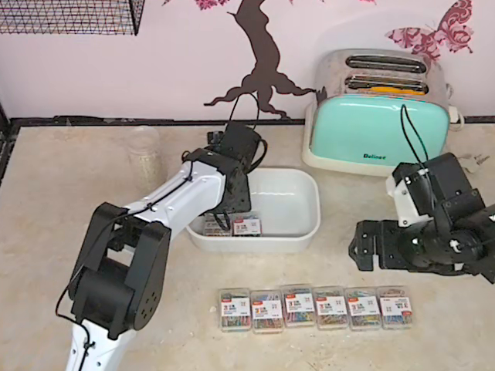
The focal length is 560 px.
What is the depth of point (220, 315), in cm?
93.0
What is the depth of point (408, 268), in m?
0.729
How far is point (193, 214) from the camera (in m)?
0.754
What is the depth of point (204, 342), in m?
0.917
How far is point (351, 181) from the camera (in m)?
1.138
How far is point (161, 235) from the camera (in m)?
0.618
